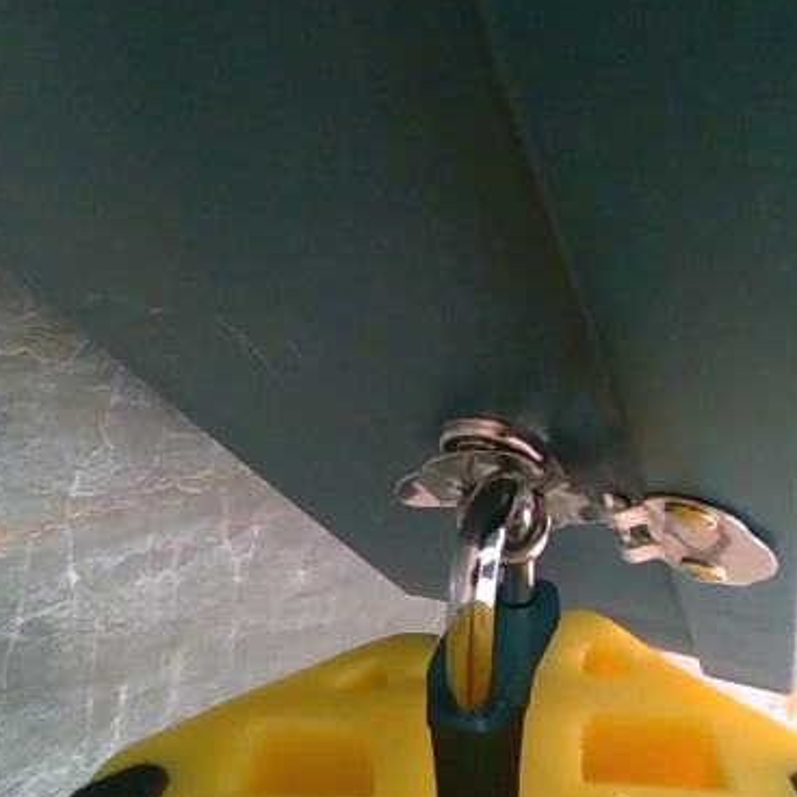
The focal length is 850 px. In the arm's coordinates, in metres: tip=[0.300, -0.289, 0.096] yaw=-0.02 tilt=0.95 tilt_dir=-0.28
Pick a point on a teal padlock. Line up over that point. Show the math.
Teal padlock: pixel (494, 629)
Spot straight below the gripper: (49, 391)
Offset right in the image ≈ 0.000 m
Offset up in the image ≈ 0.012 m, ignoring height (the point only appears below the landing spot because of the viewpoint)
Image right, in the arm's axes = (cos(yaw), sin(yaw)) = (cos(-0.02), sin(-0.02)) = (1.000, -0.020)
Image up, in the arm's axes = (-sin(yaw), cos(yaw)) = (0.020, 1.000)
Move = offset right × image right + offset up × image up = 0.000 × (1.000, -0.020) + 0.012 × (0.020, 1.000) = (0.000, 0.012) m
Target = tip + move = (0.300, -0.289) + (0.000, 0.012) = (0.300, -0.277) m
Length of the move = √(0.000² + 0.012²) = 0.012 m
Lined up to begin with (within 0.02 m)? 0.012 < 0.02, so yes
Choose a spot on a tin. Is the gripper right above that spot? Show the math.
Tin: pixel (213, 141)
Spot straight below the gripper: (49, 391)
Offset right in the image ≈ -0.005 m, ignoring height (the point only appears right of the landing spot because of the viewpoint)
Offset up in the image ≈ 0.059 m
Image right, in the arm's axes = (cos(yaw), sin(yaw)) = (cos(-0.02), sin(-0.02)) = (1.000, -0.020)
Image up, in the arm's axes = (-sin(yaw), cos(yaw)) = (0.020, 1.000)
Move = offset right × image right + offset up × image up = -0.005 × (1.000, -0.020) + 0.059 × (0.020, 1.000) = (-0.004, 0.059) m
Target = tip + move = (0.300, -0.289) + (-0.004, 0.059) = (0.296, -0.230) m
Length of the move = √((-0.004)² + 0.059²) = 0.059 m
Lined up (within 0.02 m)? 0.059 ≥ 0.02, so no
